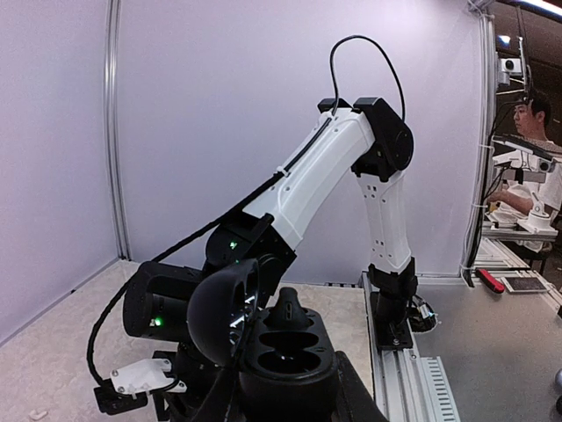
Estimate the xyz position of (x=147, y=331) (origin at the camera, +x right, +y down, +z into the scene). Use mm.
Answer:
(-118, 104, 240)

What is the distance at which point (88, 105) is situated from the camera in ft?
2.326

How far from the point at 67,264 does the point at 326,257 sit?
2.295 feet

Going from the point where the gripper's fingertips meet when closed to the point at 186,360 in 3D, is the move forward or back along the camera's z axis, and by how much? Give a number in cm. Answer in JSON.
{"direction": "forward", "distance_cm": 19.3}

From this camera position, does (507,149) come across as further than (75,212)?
No

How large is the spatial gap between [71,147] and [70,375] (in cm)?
55.9

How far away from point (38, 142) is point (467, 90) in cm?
104.5

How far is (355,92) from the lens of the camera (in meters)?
0.694

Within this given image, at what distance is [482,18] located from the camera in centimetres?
56.6

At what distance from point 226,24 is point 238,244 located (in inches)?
25.78

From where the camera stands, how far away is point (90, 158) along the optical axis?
74.9 centimetres

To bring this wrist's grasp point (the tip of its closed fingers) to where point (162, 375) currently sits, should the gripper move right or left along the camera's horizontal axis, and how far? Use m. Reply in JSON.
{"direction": "left", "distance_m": 0.123}

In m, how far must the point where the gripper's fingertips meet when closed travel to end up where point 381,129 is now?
0.341

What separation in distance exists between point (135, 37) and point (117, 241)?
24.76 inches

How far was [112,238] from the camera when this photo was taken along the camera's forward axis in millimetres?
876

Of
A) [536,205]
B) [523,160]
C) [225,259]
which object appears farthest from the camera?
[536,205]

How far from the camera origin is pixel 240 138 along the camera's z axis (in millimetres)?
769

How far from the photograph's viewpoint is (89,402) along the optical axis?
1.155 feet

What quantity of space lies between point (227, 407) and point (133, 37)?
960 mm

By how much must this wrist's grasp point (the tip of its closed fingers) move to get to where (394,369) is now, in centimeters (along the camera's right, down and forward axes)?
(18.9, 21.6, 36.0)

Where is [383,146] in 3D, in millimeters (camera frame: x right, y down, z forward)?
(133, -85, 386)

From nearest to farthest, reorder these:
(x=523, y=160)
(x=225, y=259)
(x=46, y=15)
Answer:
1. (x=225, y=259)
2. (x=46, y=15)
3. (x=523, y=160)

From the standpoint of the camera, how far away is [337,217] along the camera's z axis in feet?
2.580

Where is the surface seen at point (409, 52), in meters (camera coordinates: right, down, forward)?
(0.310, -0.387, 0.642)

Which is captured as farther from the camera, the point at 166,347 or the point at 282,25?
the point at 282,25

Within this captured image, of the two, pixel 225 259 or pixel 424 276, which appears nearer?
pixel 225 259

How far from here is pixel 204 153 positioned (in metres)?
0.795
